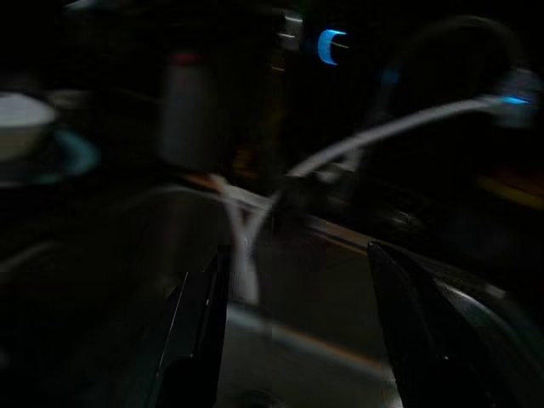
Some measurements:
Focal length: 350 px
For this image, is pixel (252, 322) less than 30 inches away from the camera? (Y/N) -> Y
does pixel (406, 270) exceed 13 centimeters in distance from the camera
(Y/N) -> N
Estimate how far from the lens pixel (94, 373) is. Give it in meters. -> 0.392 meters
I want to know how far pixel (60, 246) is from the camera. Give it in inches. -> 12.9 inches
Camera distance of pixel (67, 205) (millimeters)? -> 336 millimeters
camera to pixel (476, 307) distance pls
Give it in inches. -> 17.7 inches
